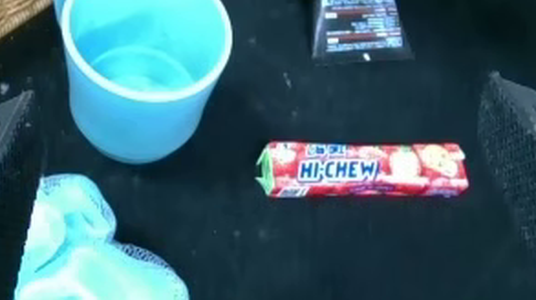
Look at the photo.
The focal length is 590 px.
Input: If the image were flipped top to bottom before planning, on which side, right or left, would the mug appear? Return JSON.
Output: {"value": "left"}
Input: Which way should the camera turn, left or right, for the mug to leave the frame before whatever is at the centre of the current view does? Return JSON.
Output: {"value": "right"}
